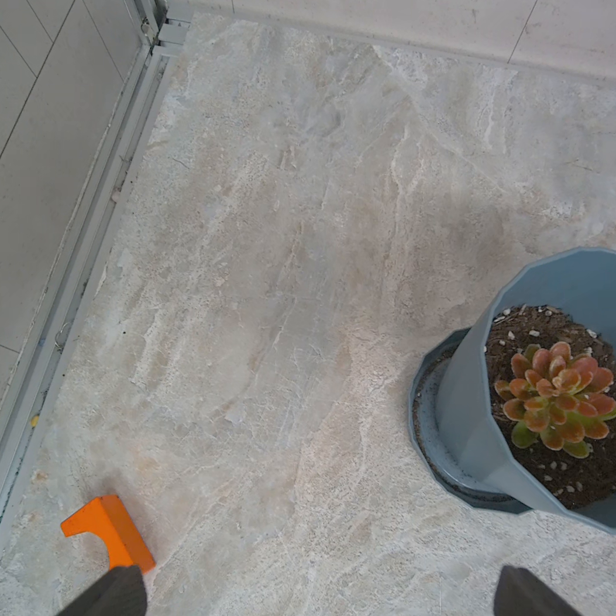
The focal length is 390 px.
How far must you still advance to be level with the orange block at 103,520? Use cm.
Approximately 12.7 centimetres.
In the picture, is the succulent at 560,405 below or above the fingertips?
Above.
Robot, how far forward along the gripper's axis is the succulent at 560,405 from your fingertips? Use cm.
Approximately 12.7 centimetres.
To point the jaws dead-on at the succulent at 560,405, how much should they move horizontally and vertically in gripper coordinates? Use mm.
138 millimetres to the right and 36 millimetres down.
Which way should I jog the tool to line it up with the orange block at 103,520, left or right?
Left.
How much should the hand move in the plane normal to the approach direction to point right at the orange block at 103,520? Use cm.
14.5 centimetres to the left and 12.2 centimetres down.
